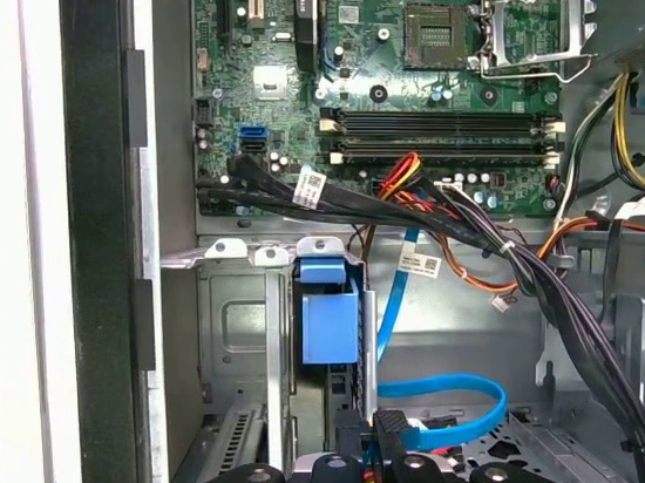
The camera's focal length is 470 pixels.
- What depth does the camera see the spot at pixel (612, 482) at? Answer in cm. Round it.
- 24 centimetres
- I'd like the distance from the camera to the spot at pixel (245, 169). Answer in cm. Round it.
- 26 centimetres
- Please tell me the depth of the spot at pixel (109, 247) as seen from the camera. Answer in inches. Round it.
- 6 inches
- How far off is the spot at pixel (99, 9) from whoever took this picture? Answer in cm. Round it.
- 15 centimetres
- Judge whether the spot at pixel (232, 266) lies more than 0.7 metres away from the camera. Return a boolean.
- false
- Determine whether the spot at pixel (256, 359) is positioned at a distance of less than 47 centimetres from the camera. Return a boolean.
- true
